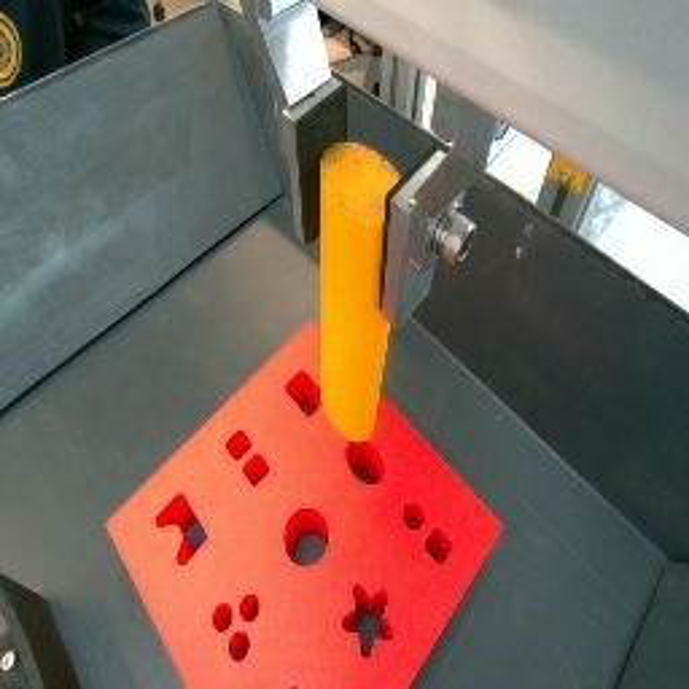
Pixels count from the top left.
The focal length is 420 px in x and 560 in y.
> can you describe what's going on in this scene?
a metal gripper is holding a yellow rod upright above a red board with variously shaped holes, including a star. the board sits in a dark grey bin with sloped sides. part of someone in dark clothing shows at the top left.
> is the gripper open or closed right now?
closed around something
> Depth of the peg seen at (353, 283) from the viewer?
142 millimetres.
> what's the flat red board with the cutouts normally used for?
it's normally used for fitting matching shaped pieces into its holes.
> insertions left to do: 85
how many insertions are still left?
there are 85 insertions left to do.
